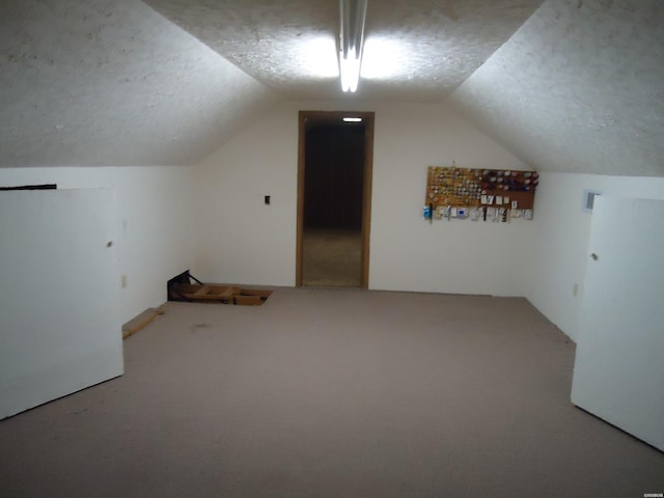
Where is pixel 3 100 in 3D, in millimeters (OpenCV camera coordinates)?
(-1547, -701, 2213)

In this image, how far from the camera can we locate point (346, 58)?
2840 millimetres

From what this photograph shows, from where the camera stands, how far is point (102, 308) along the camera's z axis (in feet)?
10.4

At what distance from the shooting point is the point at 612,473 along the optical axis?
7.86 ft

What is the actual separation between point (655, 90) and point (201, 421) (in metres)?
2.91

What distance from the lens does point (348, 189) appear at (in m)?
10.7

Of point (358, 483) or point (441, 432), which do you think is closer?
point (358, 483)

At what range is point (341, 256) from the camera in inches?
301

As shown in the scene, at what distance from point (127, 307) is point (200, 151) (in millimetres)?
1961

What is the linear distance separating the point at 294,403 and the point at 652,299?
2184mm

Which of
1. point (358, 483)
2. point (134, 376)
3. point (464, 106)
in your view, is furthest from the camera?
point (464, 106)

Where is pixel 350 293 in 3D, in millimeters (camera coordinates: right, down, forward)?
(219, 531, 5660)

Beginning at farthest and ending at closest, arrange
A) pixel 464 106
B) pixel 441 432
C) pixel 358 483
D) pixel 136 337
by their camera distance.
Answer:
pixel 464 106 > pixel 136 337 > pixel 441 432 > pixel 358 483

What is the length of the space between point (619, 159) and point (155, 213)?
4.08m

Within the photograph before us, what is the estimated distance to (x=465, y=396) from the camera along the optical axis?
3.15 metres

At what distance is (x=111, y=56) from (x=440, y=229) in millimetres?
4087

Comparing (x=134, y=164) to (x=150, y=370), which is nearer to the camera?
(x=150, y=370)

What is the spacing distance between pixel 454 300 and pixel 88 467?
413 centimetres

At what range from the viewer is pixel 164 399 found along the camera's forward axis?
300 centimetres

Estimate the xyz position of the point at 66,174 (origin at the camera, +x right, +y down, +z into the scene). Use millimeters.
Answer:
(-1946, -545, 3449)

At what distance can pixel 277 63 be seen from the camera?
360 centimetres

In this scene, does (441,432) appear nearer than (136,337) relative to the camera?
Yes

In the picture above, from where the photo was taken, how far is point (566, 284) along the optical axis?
444 cm
